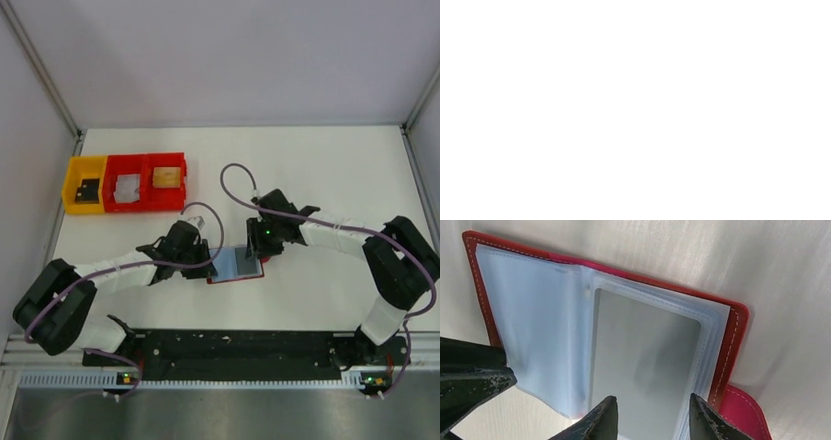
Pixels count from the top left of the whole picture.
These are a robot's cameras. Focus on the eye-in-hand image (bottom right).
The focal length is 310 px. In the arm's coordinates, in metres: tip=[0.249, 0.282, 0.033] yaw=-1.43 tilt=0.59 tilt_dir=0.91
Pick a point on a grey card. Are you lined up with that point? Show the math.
Grey card: at (646, 365)
Going straight down, the gripper lands at: (664, 388)
Gap right in the picture ≈ -0.011 m
Gap up in the picture ≈ 0.011 m
Picture right, in the arm's axes = (cos(yaw), sin(yaw)) = (cos(-1.43), sin(-1.43)) = (0.140, -0.990)
Picture up, in the arm's axes = (-sin(yaw), cos(yaw)) = (0.990, 0.140)
Move = gap right × picture right + gap up × picture up = -0.011 × (0.140, -0.990) + 0.011 × (0.990, 0.140) = (0.009, 0.012) m
Target = tip + move = (0.249, 0.282) + (0.009, 0.012) = (0.258, 0.294) m
Length of the move = √(0.009² + 0.012²) = 0.015 m
Lined up (within 0.02 m)? 0.015 < 0.02, so yes
